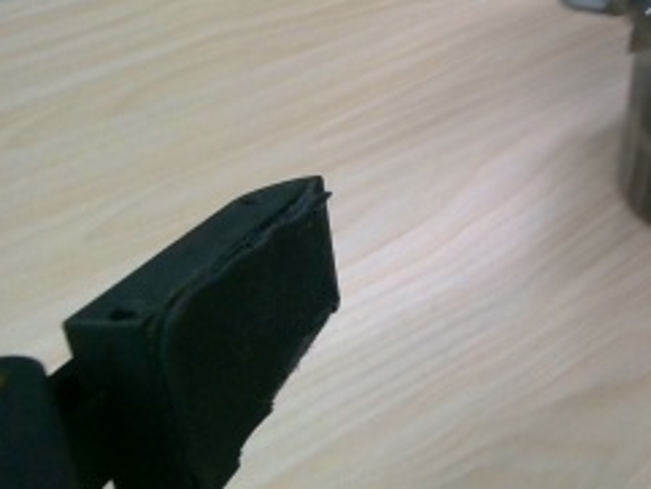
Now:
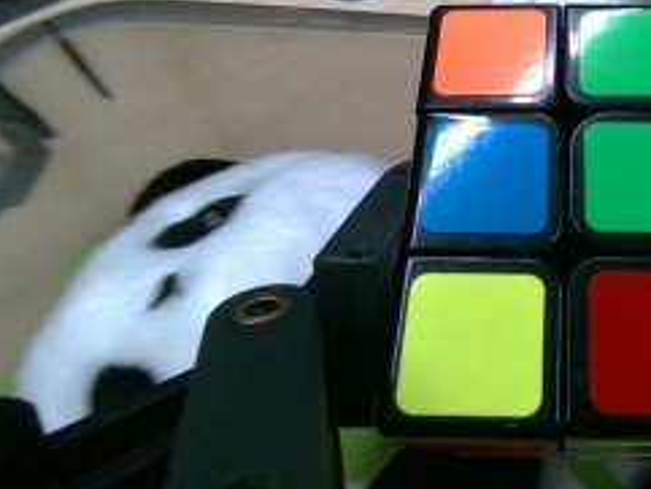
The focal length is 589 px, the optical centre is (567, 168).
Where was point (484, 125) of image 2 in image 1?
out of view
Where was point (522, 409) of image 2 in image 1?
out of view
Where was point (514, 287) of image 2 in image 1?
out of view
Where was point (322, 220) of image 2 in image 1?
out of view
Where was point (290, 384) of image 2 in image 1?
on the gripper
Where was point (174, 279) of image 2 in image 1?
out of view
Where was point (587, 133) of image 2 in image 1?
out of view
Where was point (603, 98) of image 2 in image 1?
out of view
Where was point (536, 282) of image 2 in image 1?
out of view
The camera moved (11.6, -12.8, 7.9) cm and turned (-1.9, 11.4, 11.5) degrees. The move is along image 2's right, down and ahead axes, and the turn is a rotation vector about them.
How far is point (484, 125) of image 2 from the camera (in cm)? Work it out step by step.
Match in image 1: out of view, so can't triangulate
Depth: about 8.3 cm
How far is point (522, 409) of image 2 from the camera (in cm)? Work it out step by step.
Match in image 1: out of view, so can't triangulate
Depth: about 6.5 cm
